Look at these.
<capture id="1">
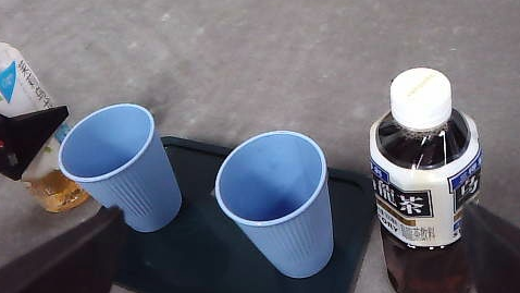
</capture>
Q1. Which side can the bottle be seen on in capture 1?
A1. right

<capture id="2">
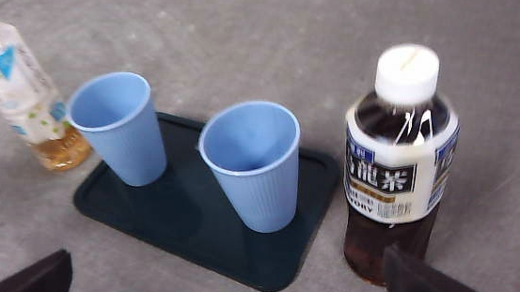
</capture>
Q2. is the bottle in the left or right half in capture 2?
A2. right

